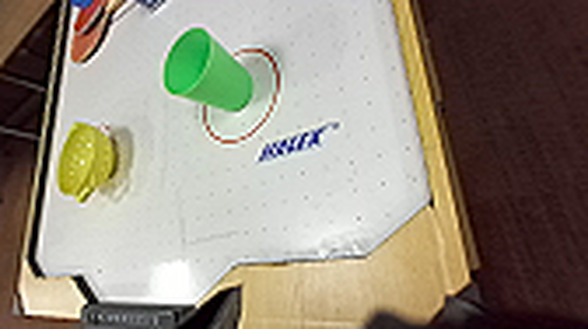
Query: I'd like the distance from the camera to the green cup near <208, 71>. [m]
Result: about 0.316 m
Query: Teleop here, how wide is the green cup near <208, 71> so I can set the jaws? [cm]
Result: about 6.1 cm
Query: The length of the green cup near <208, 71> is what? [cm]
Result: about 9.9 cm
